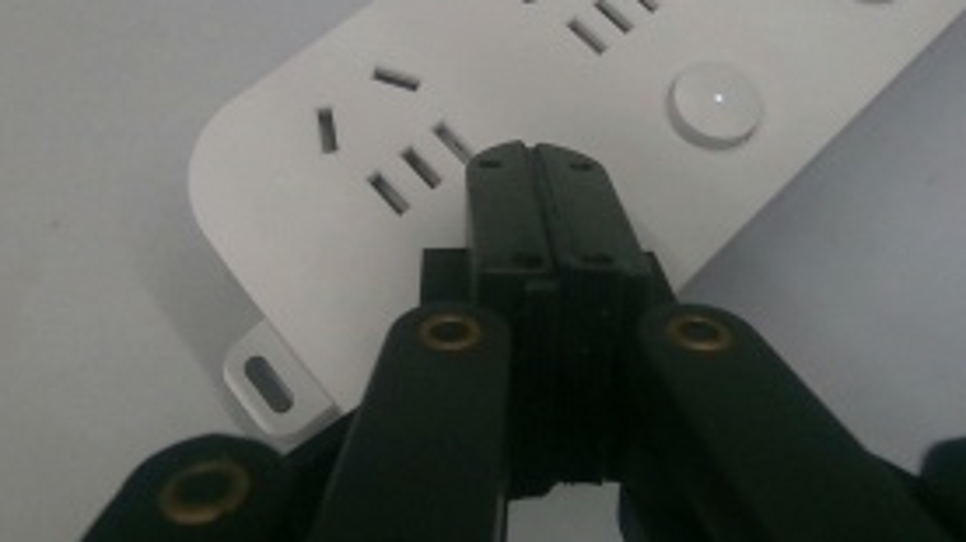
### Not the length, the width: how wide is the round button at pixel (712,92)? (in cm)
1.4 cm

